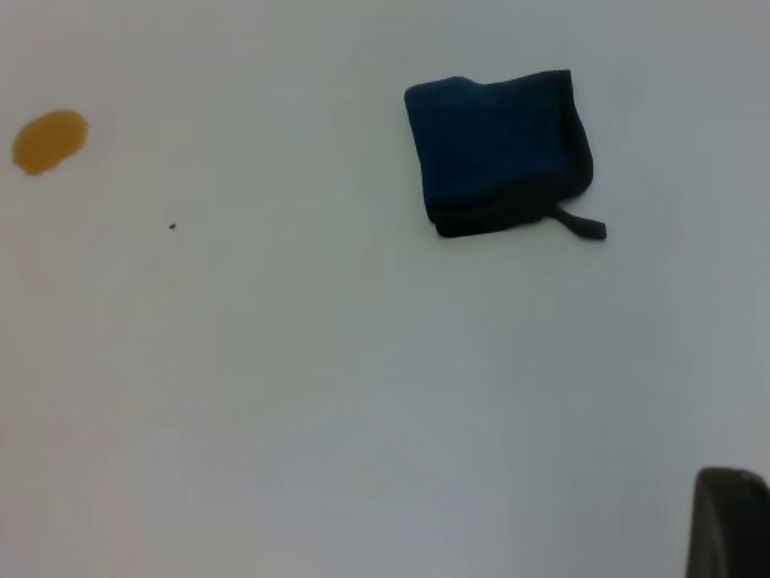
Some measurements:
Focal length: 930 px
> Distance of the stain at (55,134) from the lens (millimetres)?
Close to 627 mm.
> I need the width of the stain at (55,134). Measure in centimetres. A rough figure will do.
About 5 cm across.
